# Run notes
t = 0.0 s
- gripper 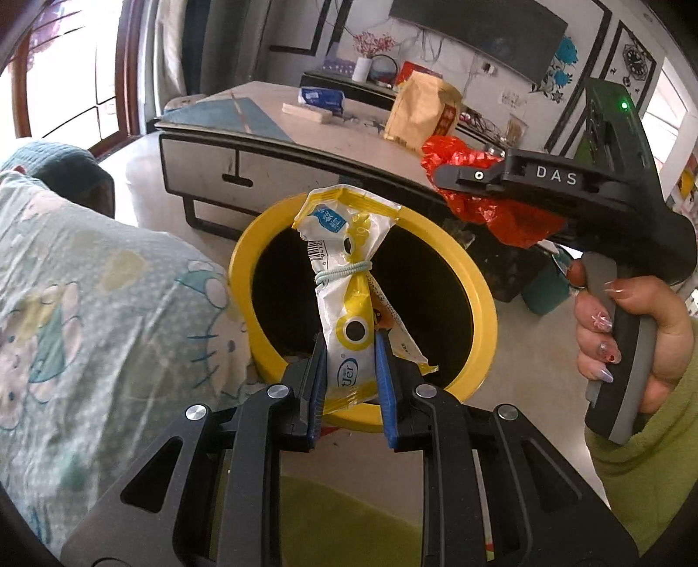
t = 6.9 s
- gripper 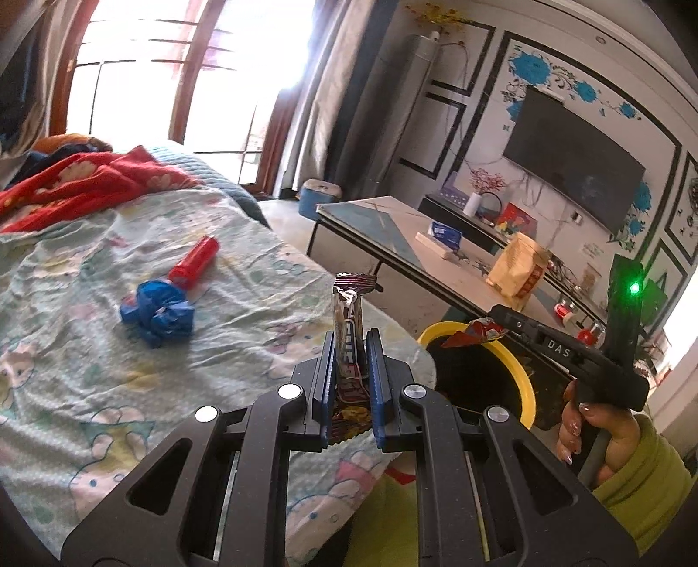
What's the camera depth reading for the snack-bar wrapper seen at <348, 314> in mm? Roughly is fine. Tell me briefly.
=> It's about 115 mm away.
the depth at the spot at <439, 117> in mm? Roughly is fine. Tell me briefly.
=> Roughly 2094 mm.
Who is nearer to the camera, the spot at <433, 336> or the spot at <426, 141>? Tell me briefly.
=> the spot at <433, 336>
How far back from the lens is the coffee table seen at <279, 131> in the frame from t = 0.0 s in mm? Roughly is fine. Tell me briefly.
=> About 620 mm from the camera.
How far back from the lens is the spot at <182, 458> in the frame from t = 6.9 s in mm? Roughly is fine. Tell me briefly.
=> Around 50 mm.
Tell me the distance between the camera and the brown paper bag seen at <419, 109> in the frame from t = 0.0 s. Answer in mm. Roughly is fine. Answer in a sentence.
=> The camera is 622 mm from the brown paper bag seen at <419, 109> in the frame from t = 0.0 s.
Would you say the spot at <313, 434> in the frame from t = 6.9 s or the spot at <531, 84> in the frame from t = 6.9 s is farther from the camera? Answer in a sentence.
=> I think the spot at <531, 84> in the frame from t = 6.9 s.
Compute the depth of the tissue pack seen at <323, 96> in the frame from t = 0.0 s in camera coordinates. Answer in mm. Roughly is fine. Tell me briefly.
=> About 778 mm.
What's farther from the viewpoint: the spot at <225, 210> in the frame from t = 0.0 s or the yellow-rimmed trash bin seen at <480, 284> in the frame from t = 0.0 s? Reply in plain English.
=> Farther: the spot at <225, 210> in the frame from t = 0.0 s
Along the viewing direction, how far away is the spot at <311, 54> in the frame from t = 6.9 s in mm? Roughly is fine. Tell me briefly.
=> It's about 1489 mm away.
